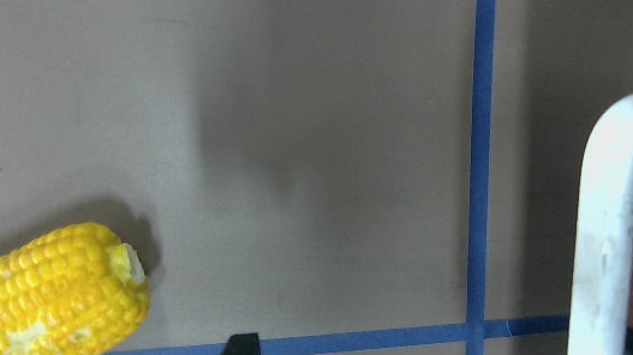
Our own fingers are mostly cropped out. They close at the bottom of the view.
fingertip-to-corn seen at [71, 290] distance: 13.4cm
